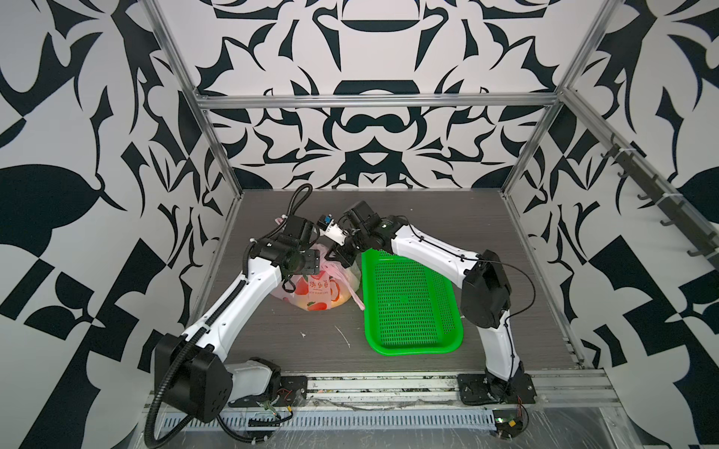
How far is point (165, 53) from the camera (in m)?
0.824
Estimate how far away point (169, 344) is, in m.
0.407
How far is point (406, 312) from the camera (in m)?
0.893
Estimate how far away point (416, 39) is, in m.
0.834
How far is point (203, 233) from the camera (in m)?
1.033
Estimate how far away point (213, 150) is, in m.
1.100
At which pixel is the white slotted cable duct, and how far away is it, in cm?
(448, 418), 71.8 cm
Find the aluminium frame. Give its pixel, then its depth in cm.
(579, 387), 77.8 cm
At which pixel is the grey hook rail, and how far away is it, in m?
(679, 212), 0.560 m
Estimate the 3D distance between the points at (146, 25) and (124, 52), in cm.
14.1
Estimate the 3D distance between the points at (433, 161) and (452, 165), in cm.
9.4
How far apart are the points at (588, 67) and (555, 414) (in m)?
0.979
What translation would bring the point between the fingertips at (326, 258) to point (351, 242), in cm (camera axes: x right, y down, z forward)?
7.8, -5.4, -9.2
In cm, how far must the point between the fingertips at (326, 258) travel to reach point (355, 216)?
20.3
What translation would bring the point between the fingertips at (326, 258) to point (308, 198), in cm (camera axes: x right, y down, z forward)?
-2.9, -16.8, -12.4
